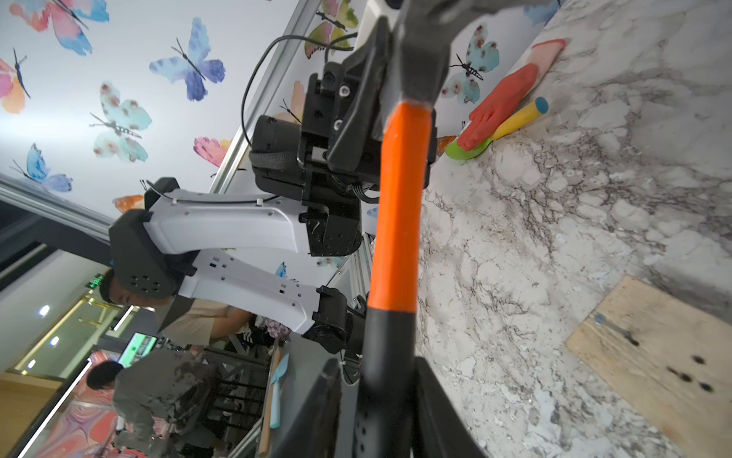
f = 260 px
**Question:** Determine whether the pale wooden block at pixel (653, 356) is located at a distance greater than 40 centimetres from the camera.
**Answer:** no

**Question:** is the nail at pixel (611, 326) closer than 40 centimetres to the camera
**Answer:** yes

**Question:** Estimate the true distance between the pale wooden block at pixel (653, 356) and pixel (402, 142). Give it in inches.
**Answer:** about 9.9 inches

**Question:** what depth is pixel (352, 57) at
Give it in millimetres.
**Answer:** about 142 millimetres

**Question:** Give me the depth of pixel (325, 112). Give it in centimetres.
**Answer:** about 16.3 centimetres

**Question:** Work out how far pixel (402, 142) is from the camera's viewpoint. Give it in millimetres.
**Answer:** about 84 millimetres

